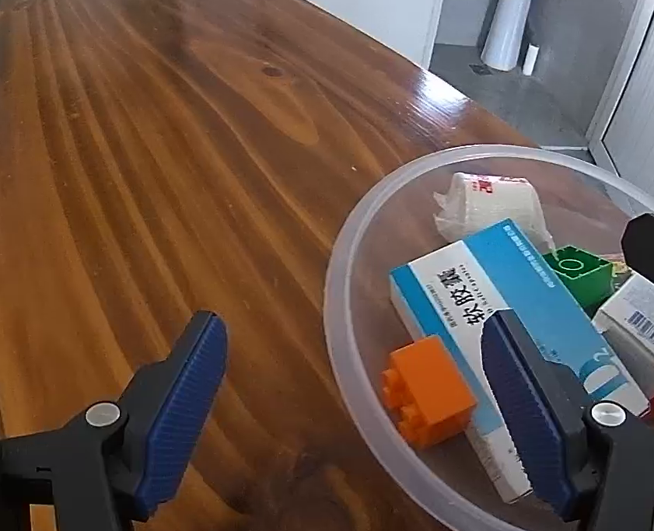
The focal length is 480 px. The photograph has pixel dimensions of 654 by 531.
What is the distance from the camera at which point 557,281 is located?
188 millimetres

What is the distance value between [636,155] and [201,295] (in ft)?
5.132

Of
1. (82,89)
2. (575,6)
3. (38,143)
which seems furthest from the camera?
(575,6)

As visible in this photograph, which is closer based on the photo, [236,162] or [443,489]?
[443,489]

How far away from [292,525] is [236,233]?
0.480ft

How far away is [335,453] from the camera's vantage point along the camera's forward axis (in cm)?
17.7

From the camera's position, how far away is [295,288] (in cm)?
22.7

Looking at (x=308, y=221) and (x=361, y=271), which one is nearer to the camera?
(x=361, y=271)

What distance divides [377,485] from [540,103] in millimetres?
2073

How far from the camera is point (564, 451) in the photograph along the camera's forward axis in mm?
71

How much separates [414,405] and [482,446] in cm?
3.3

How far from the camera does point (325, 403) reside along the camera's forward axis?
19.2cm

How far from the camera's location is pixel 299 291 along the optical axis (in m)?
0.226

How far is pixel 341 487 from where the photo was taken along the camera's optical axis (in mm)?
169

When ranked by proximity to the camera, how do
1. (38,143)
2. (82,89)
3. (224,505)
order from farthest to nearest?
(82,89) → (38,143) → (224,505)

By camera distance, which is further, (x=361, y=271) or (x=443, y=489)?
(x=361, y=271)

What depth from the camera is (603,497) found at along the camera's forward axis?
57 mm

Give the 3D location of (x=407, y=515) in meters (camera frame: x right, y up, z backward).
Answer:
(0.029, -0.096, -0.163)

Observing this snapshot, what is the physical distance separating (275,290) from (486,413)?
0.111 m

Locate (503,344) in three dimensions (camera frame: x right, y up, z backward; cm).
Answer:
(4.0, -1.9, -10.5)

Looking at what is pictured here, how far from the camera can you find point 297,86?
34.4cm

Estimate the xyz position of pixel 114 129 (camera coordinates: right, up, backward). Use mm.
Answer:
(-146, 88, -293)

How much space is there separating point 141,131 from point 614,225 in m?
0.310
